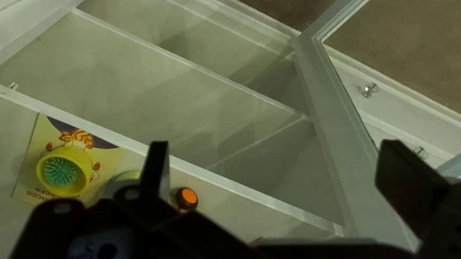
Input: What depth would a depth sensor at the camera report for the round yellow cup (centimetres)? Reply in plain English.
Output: The round yellow cup has a depth from the camera of 43.0 centimetres.
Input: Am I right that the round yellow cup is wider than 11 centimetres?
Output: Nope.
